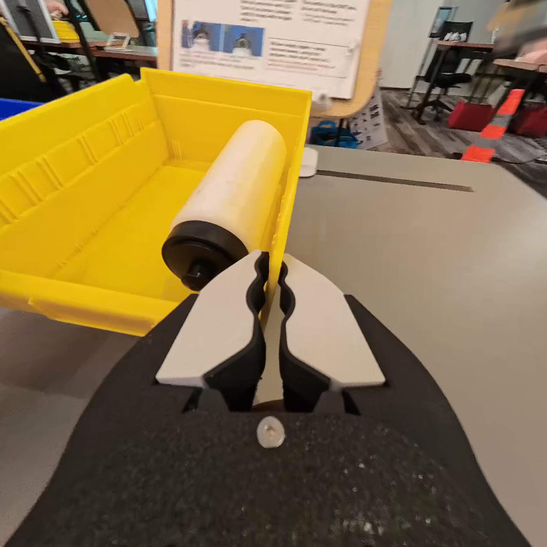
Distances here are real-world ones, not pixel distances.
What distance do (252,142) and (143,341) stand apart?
217 millimetres

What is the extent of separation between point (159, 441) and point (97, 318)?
0.126 metres

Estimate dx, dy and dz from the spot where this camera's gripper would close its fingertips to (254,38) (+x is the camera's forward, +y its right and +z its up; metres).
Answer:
(0.201, -0.028, 0.342)

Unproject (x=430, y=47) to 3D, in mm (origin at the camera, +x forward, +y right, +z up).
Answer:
(3956, 2713, 3902)

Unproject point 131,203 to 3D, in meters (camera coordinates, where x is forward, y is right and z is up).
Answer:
(0.268, -0.166, 0.082)

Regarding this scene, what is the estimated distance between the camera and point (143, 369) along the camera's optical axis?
65 mm

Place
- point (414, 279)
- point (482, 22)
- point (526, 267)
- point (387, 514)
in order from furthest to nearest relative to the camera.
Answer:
point (482, 22) > point (526, 267) > point (414, 279) > point (387, 514)

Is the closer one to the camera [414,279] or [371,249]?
[414,279]

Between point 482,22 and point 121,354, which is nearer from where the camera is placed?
point 121,354

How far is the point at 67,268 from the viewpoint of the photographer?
0.675 feet

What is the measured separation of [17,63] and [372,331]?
2.224 m

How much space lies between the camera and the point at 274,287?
12.3 cm

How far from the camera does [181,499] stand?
0.040m

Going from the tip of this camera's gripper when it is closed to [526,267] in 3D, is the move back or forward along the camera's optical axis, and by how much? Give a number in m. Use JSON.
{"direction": "forward", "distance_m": 0.159}

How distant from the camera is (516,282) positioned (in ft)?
0.925

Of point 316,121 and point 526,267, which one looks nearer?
point 526,267

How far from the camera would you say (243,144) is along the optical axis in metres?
0.223

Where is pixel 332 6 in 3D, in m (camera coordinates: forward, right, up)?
(0.328, 0.084, 0.382)

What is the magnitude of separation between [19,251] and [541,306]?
503mm

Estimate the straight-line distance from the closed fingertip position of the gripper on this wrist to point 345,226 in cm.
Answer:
23.9

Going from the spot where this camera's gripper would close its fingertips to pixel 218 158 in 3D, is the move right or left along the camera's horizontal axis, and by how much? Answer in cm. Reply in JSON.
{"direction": "left", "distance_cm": 5.1}

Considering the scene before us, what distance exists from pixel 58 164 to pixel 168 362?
0.751 feet

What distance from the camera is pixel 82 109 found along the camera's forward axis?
20.9 cm

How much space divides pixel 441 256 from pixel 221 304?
33.3cm

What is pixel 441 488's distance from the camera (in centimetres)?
4.2

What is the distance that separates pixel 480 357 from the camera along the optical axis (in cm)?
21.2

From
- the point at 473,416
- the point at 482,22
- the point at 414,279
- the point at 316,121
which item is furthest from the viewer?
the point at 482,22
